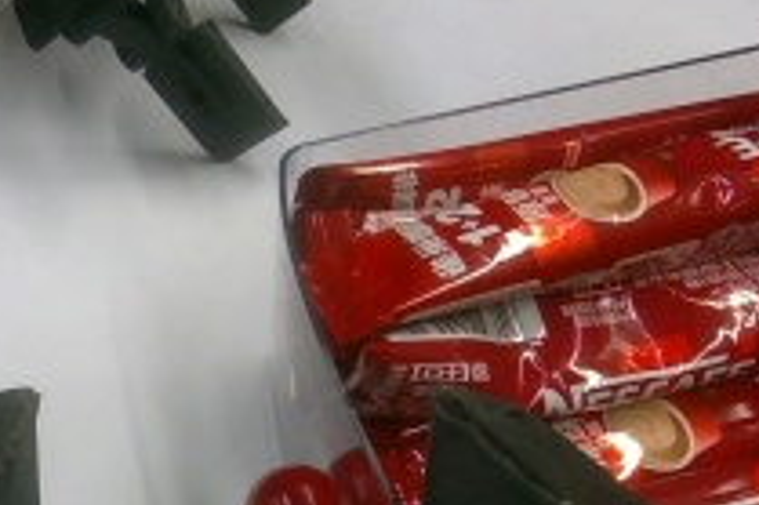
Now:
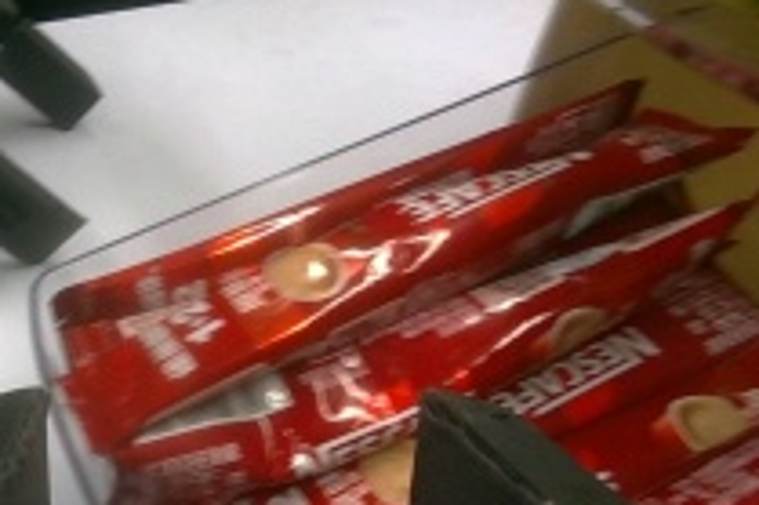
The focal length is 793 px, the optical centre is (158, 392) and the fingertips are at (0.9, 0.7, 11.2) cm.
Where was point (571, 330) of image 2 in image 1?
out of view
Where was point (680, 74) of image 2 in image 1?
out of view
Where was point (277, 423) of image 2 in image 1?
[529, 352]
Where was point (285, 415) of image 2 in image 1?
[537, 346]
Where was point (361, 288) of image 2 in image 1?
[661, 220]
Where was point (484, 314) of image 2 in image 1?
out of view
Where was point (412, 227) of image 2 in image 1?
[730, 163]
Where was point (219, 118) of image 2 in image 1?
[434, 45]
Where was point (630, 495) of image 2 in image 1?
out of view
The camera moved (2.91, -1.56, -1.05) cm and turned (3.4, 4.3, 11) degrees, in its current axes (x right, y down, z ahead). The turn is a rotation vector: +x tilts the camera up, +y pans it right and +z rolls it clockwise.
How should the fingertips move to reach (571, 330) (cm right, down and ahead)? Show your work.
Match in image 1: out of view, so can't triangulate
Depth ≈ 15.8 cm
Right of the camera = (x - centre x) × depth / focal length = (571 - 158) × 15.8 / 793 = 8.2 cm
Down from the camera = (y - centre y) × depth / focal length = (330 - 392) × 15.8 / 793 = -1.2 cm
Offset = (right, down, depth) - fingertips = (8.2, -1.2, 15.8) - (0.9, 0.7, 11.2) = (7.3, -1.9, 4.6) cm
Between the fingers? no
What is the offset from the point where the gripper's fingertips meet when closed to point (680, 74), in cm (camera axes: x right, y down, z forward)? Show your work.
Match in image 1: out of view, so can't triangulate
Depth ≈ 17.2 cm
Right of the camera ≈ 11.5 cm
Down from the camera ≈ -7.0 cm
Offset = (right, down, depth) - fingertips = (11.5, -7.0, 17.2) - (0.9, 0.7, 11.2) = (10.6, -7.7, 6.0) cm
Between the fingers? no
